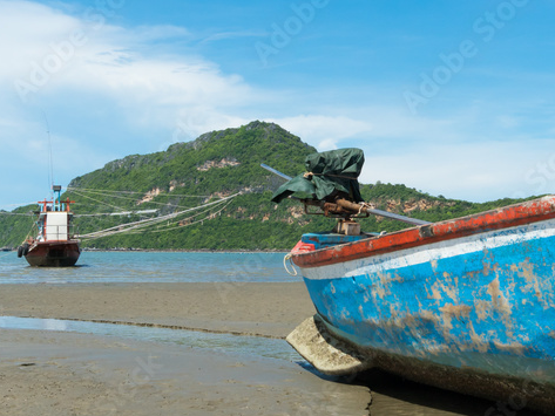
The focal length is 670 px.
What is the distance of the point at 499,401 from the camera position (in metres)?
5.26

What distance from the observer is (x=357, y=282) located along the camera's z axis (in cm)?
614

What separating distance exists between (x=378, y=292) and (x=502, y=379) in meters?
1.35

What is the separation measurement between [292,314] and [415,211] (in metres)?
44.0

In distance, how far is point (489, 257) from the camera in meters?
4.70

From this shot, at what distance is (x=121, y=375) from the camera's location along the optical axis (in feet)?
23.0

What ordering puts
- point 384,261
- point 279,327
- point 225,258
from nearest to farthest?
point 384,261
point 279,327
point 225,258

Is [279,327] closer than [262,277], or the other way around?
[279,327]

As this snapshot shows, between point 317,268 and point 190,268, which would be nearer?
point 317,268

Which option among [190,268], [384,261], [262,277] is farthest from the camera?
[190,268]

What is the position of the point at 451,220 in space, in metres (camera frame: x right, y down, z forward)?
(1.37, 0.10, 5.14)

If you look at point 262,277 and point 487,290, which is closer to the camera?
point 487,290

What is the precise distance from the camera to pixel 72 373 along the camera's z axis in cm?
712

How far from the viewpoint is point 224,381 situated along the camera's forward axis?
22.0ft

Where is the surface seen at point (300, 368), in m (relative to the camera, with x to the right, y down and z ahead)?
(0.29, 1.82, 7.63)

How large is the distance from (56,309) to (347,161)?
29.8 feet

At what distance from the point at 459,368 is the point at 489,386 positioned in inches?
11.2

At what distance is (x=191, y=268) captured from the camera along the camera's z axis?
37.6m

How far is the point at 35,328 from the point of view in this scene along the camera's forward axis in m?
11.4

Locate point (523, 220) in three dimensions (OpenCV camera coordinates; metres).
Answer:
(1.72, 0.09, 4.46)

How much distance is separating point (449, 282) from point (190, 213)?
77.7m

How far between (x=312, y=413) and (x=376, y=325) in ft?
3.46

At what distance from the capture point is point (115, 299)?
17096 millimetres
